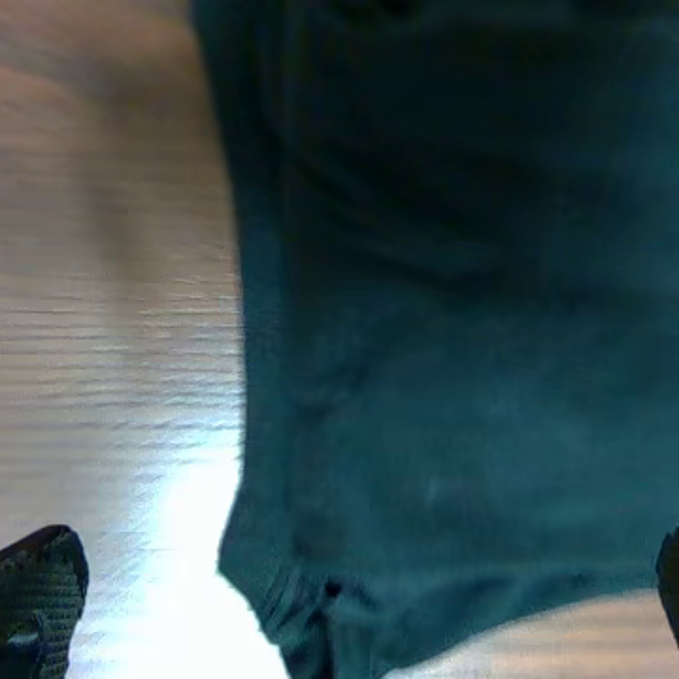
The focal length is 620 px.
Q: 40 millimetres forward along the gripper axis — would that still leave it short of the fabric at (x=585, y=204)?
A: yes
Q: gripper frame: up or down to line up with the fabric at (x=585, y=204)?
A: up
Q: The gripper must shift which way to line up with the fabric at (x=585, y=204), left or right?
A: right
